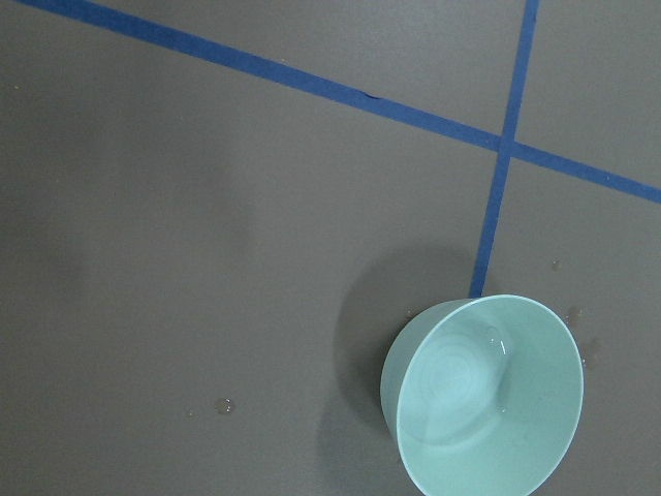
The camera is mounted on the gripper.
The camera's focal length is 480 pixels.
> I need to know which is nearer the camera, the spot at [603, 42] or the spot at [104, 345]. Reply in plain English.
Between the spot at [603, 42] and the spot at [104, 345], the lens is nearest to the spot at [104, 345].
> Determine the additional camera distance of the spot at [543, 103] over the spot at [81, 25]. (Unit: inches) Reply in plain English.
With the spot at [81, 25] set to zero depth, the spot at [543, 103] sits at 3.3 inches.
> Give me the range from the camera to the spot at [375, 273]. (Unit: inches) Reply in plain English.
The distance from the camera to the spot at [375, 273] comes out to 10.9 inches.
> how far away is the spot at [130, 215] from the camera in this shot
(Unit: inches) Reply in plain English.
From the viewpoint of this photo, the spot at [130, 215] is 9.2 inches away.
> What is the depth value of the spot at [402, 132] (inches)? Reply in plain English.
Measured from the camera, the spot at [402, 132] is 10.8 inches away.
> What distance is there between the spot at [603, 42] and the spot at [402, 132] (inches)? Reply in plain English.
A straight line from the spot at [603, 42] to the spot at [402, 132] would be 6.4 inches long.
